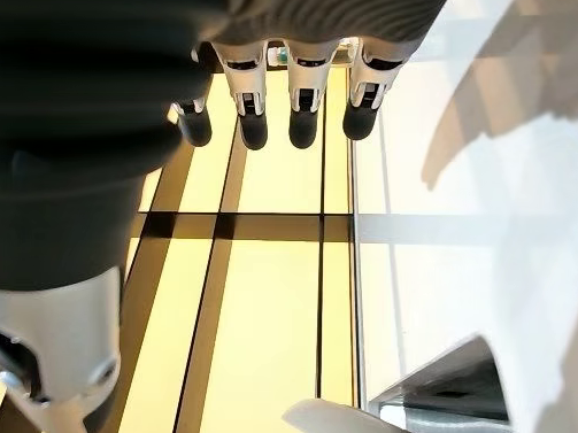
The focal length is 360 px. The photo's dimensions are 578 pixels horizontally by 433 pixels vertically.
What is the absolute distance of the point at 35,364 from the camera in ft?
0.21

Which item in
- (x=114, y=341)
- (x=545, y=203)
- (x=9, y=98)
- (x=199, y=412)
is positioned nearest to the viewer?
(x=9, y=98)

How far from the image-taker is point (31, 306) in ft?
0.19

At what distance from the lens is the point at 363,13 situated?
0.278 feet

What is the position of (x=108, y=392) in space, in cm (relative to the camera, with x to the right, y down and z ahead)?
(-3.9, 3.8, 7.4)

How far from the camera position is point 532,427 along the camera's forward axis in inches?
4.18

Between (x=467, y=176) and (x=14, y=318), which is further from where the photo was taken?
(x=467, y=176)

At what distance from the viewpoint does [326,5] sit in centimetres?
8.1

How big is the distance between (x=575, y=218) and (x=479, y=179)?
6.2 cm

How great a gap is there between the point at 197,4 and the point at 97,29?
0.051 feet

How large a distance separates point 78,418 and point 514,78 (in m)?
0.16

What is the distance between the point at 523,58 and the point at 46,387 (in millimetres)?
164

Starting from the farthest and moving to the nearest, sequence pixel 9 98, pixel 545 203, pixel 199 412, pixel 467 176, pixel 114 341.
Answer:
pixel 199 412 → pixel 467 176 → pixel 545 203 → pixel 114 341 → pixel 9 98

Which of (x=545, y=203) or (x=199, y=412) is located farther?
(x=199, y=412)

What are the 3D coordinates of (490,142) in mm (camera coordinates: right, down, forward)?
(77, -28, 151)

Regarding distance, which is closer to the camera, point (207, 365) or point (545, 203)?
point (545, 203)

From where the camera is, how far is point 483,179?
15.3 cm

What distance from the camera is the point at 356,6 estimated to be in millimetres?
82

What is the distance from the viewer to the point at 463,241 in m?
0.17

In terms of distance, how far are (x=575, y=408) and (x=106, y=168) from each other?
0.12 metres

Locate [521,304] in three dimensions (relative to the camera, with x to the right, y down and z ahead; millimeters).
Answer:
(71, 28, 119)

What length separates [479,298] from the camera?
0.489 feet
